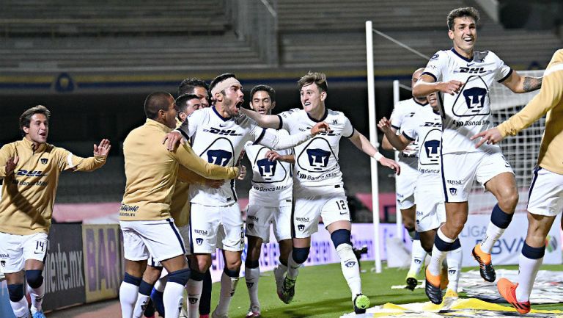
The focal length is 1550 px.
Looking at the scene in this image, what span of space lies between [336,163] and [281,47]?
32.8 m

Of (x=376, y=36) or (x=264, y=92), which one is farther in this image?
(x=376, y=36)

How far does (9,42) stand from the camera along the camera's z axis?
46719 mm

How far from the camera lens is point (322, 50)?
49000 millimetres

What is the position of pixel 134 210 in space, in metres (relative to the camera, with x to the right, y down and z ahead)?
(-1.21, 0.42, 12.73)

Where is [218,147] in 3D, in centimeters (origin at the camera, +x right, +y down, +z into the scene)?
(-59, -11, 1443)

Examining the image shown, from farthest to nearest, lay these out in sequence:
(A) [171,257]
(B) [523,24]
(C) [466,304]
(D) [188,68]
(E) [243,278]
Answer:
1. (B) [523,24]
2. (D) [188,68]
3. (E) [243,278]
4. (C) [466,304]
5. (A) [171,257]

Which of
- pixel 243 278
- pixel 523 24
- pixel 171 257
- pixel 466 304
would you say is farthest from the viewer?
pixel 523 24

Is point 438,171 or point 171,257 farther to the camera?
point 438,171

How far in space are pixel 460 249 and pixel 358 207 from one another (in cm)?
2480

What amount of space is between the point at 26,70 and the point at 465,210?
31.6 meters

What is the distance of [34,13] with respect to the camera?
162 ft

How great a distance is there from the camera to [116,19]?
4950cm

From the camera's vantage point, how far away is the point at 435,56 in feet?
46.9

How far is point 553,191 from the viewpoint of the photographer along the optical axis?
12.2m

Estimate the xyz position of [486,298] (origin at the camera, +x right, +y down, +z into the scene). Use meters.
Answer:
(2.31, 1.57, 17.41)

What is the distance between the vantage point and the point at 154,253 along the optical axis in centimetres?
1282

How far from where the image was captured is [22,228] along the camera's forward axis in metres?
16.4

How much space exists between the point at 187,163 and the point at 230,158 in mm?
1594

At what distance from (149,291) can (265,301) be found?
22.9 ft

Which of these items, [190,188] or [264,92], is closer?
[190,188]

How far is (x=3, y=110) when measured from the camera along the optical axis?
153ft

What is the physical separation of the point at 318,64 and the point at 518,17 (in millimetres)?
10928
